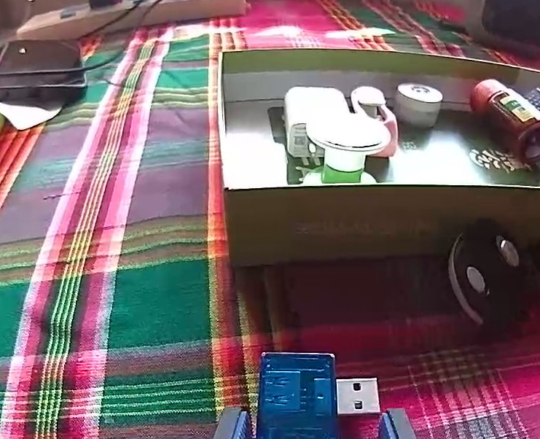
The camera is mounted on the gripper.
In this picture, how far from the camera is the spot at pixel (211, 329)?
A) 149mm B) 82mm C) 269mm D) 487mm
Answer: A) 149mm
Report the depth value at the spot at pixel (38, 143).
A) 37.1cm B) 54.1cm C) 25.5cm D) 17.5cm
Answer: C) 25.5cm
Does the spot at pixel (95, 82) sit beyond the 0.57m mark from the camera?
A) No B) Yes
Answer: A) No
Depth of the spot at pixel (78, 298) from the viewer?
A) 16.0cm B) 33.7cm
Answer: A) 16.0cm
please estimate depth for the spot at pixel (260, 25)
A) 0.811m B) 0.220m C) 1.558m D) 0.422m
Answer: D) 0.422m
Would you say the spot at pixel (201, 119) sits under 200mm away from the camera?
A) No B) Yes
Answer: A) No
